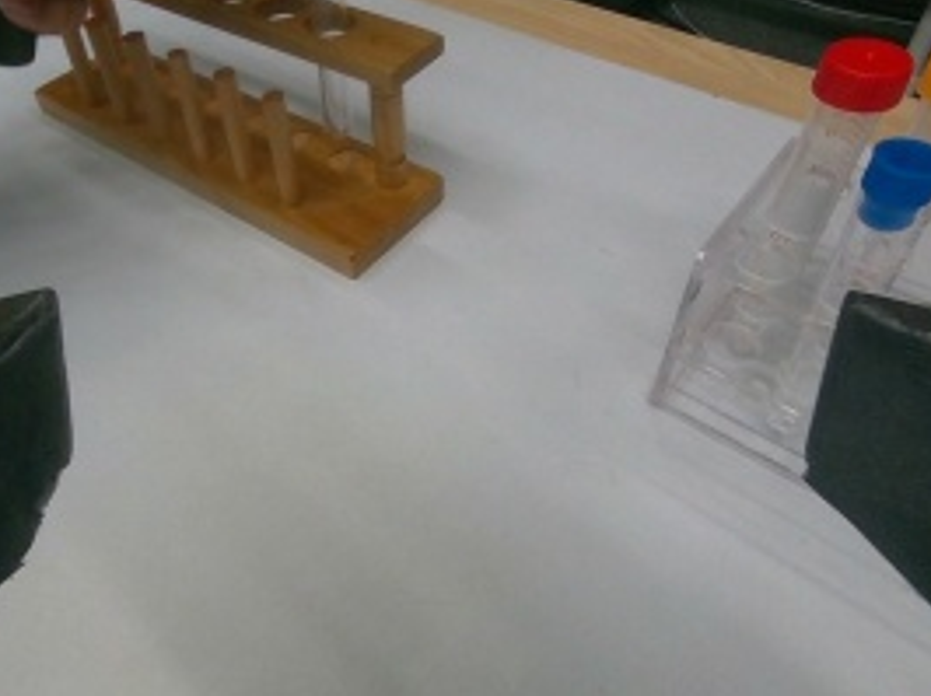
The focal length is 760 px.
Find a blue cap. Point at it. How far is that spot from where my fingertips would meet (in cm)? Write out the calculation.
Where the fingertips would meet: pixel (419, 319), depth ≈ 11.2 cm
Blue cap: pixel (908, 166), depth ≈ 18.0 cm
Forward = object depth − fingertip depth = 18.0 − 11.2 = 6.8 cm
Right of the fingertips ≈ 12.2 cm
Down from the fingertips ≈ -3.3 cm
Straight-line distance = √(forward² + right² + down²) = √(6.8² + 12.2² + (-3.3)²) = 14.4 cm
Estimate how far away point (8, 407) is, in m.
0.075
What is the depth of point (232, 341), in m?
0.310
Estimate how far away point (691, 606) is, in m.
0.223
